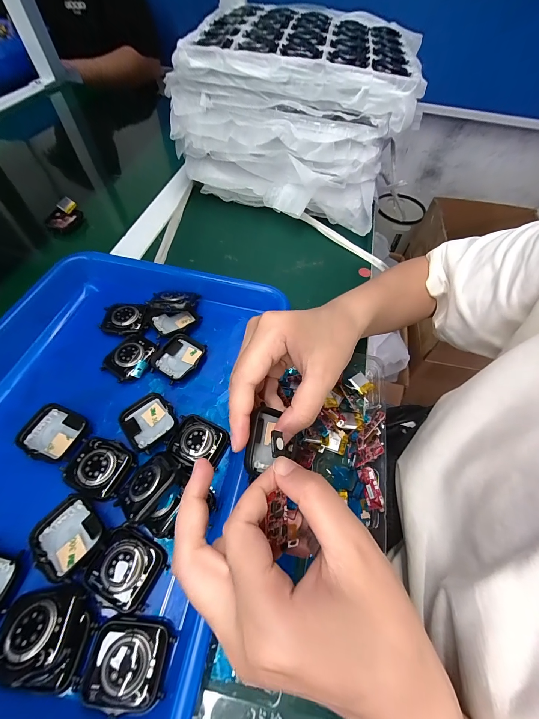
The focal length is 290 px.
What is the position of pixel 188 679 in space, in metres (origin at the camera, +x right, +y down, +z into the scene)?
(-0.044, 0.175, 0.175)

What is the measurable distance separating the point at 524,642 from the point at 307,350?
0.195 meters

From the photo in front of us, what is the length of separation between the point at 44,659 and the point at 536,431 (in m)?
0.309

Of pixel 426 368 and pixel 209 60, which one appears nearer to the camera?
pixel 209 60

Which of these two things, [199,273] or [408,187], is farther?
[408,187]

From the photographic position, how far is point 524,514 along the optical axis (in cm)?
18.1

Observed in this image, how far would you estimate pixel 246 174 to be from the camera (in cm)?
40.6

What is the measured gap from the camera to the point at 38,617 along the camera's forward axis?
0.181m

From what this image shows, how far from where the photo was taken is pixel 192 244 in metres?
0.393

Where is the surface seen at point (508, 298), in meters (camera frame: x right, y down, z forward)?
(0.195, -0.050, 0.224)

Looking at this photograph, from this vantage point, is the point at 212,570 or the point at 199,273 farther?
the point at 199,273

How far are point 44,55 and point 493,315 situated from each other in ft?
3.281

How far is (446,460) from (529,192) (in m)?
1.301

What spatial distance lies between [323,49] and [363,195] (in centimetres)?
16.9

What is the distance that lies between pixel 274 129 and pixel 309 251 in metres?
0.152

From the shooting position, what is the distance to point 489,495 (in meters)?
0.208

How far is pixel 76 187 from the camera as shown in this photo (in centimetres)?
95.3

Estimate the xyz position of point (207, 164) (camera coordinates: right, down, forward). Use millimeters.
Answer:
(-87, -276, 405)

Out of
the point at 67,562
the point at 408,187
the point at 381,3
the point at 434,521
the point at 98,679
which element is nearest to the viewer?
the point at 98,679

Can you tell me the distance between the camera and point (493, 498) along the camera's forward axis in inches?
8.04

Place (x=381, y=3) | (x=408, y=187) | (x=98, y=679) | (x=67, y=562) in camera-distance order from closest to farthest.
(x=98, y=679)
(x=67, y=562)
(x=381, y=3)
(x=408, y=187)

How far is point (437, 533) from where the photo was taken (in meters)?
0.251

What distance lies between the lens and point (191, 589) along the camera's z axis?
0.137 meters
